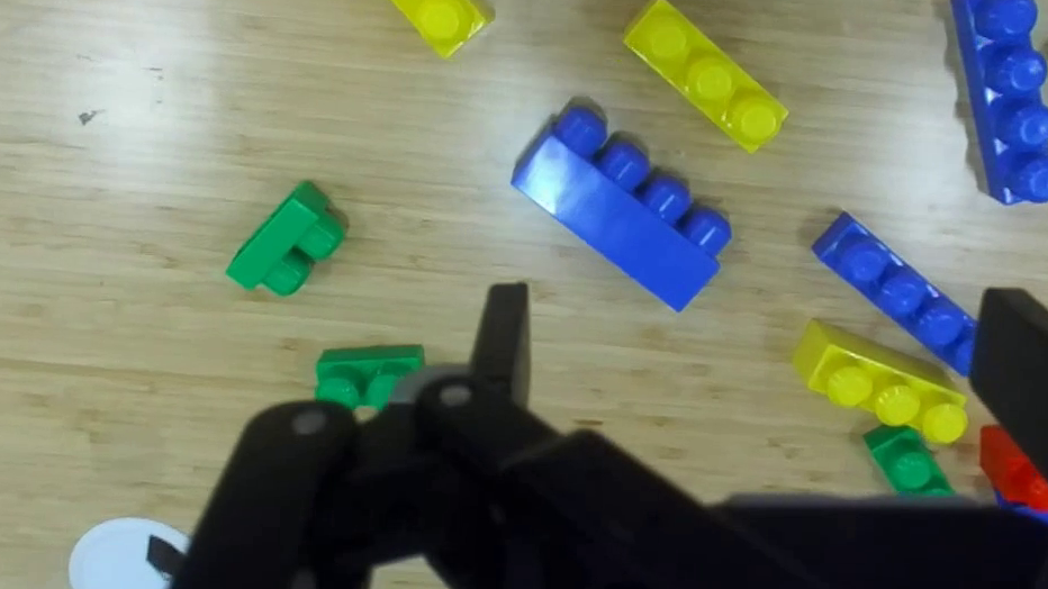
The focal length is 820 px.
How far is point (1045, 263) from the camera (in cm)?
51.4
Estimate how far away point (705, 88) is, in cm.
42.3
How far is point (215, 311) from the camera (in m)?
0.51
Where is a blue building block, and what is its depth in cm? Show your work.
Pixel: (581, 171)
Endpoints: (540, 137), (713, 275)
Size in pixels = sqrt((713 - 540)**2 + (275 - 137)**2) = 221 px
Real size ~ 12.8 cm
Distance from the camera = focal length * real size / size in pixels = 820 * 12.8 / 221 = 47.5 cm
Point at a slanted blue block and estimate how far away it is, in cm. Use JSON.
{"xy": [851, 250], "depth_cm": 47.5}
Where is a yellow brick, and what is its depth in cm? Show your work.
Pixel: (666, 39)
Endpoints: (638, 15), (773, 136)
Size in pixels = sqrt((773 - 638)**2 + (136 - 15)**2) = 181 px
Real size ~ 9.4 cm
Distance from the camera = focal length * real size / size in pixels = 820 * 9.4 / 181 = 42.6 cm
